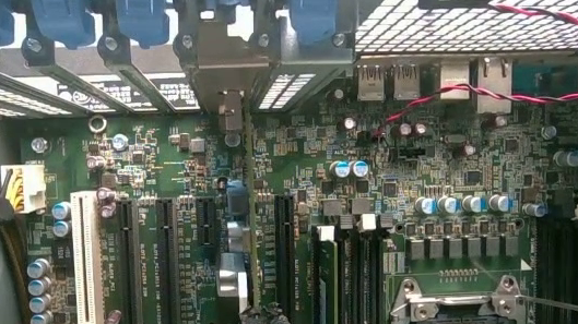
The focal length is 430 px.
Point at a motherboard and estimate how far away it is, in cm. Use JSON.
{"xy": [381, 232], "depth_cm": 21.9}
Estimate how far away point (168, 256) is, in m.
0.225
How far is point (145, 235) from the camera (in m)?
0.227
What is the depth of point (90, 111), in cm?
21.3
